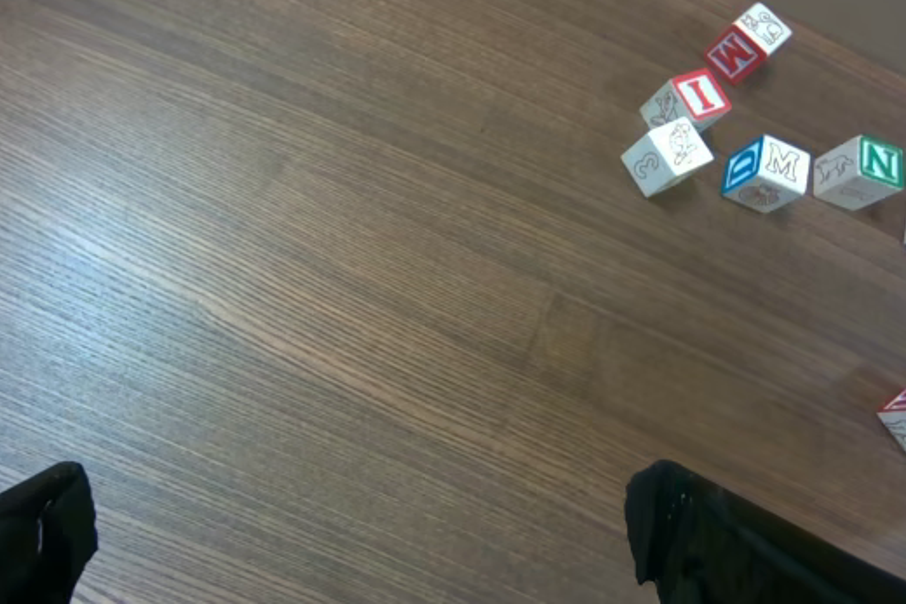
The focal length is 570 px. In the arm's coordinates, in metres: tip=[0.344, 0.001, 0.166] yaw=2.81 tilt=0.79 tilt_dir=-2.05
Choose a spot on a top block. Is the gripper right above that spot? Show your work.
Top block: at (758, 32)
Going straight down, the gripper lands at: (309, 483)
Offset right in the picture ≈ 0.266 m
Offset up in the picture ≈ 0.270 m
Picture right, in the arm's axes = (cos(yaw), sin(yaw)) = (cos(2.81), sin(2.81)) = (-0.946, 0.326)
Picture up, in the arm's axes = (-sin(yaw), cos(yaw)) = (-0.326, -0.946)
Move = offset right × picture right + offset up × picture up = 0.266 × (-0.946, 0.326) + 0.270 × (-0.326, -0.946) = (-0.340, -0.169) m
Target = tip + move = (0.344, 0.001) + (-0.340, -0.169) = (0.004, -0.168) m
Distance to move = √((-0.340)² + (-0.169)²) = 0.380 m
Lined up (within 0.02 m)? 0.380 ≥ 0.02, so no
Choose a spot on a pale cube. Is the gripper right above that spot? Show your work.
Pale cube: at (669, 154)
Going straight down, the gripper lands at: (309, 483)
Offset right in the picture ≈ 0.190 m
Offset up in the picture ≈ 0.176 m
Picture right, in the arm's axes = (cos(yaw), sin(yaw)) = (cos(2.81), sin(2.81)) = (-0.946, 0.326)
Picture up, in the arm's axes = (-sin(yaw), cos(yaw)) = (-0.326, -0.946)
Move = offset right × picture right + offset up × picture up = 0.190 × (-0.946, 0.326) + 0.176 × (-0.326, -0.946) = (-0.237, -0.105) m
Target = tip + move = (0.344, 0.001) + (-0.237, -0.105) = (0.107, -0.104) m
Distance to move = √((-0.237)² + (-0.105)²) = 0.259 m
Lined up (within 0.02 m)? 0.259 ≥ 0.02, so no
